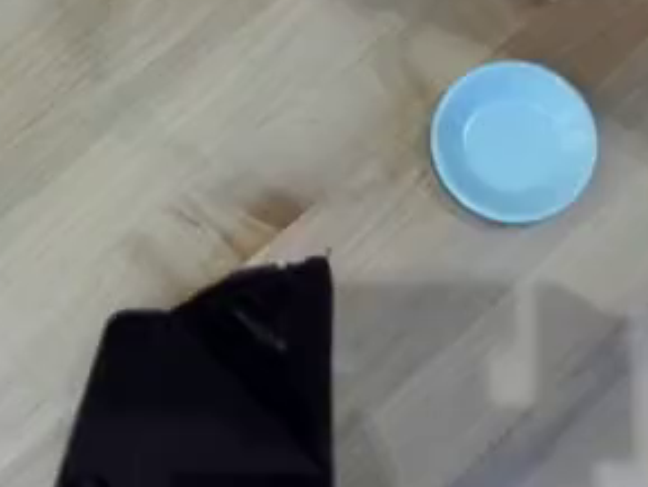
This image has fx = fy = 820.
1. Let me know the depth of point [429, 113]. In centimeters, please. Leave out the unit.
39.8
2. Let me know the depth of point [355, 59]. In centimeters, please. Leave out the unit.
40.1
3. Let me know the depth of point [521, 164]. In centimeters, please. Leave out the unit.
39.1
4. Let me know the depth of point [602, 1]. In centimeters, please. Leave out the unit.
40.8
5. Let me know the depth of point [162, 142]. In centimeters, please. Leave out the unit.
39.4
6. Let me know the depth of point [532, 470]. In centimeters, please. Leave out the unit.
37.5
